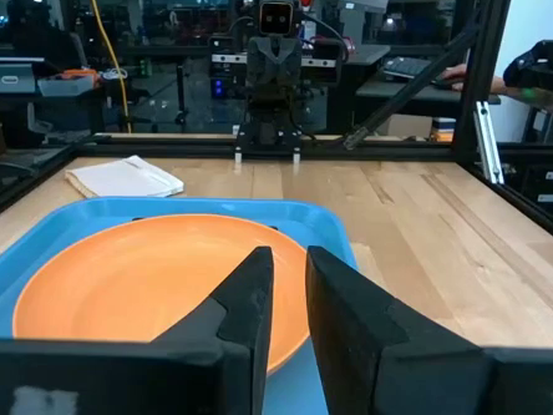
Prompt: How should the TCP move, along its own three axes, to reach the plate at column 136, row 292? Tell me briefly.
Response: Approximately 119 millimeters to the left, 162 millimeters down and 232 millimeters forward.

